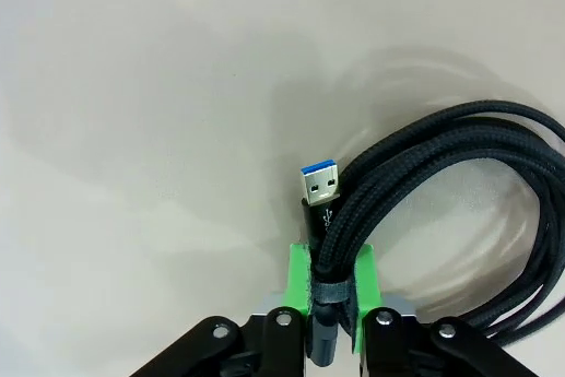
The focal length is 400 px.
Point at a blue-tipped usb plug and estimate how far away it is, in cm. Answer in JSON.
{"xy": [320, 185], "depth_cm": 12.8}
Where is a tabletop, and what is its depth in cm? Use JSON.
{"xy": [129, 68], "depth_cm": 12.8}
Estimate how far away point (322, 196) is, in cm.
13.0
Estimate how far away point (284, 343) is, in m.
0.093
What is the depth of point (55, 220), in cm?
15.2
